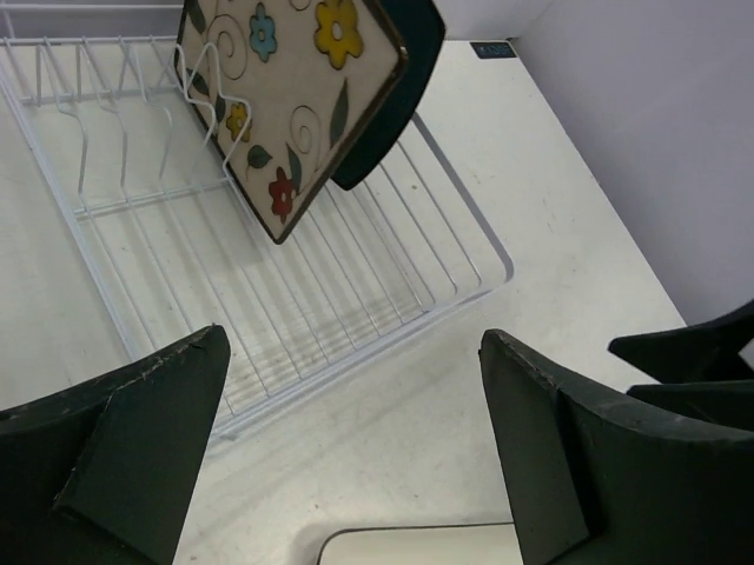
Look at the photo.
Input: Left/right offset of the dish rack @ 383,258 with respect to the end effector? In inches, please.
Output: right by 0.8
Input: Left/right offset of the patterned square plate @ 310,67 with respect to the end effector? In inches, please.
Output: left by 1.4
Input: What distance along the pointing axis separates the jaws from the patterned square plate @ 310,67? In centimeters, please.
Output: 23.6
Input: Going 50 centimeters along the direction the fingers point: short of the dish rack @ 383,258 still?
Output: No.
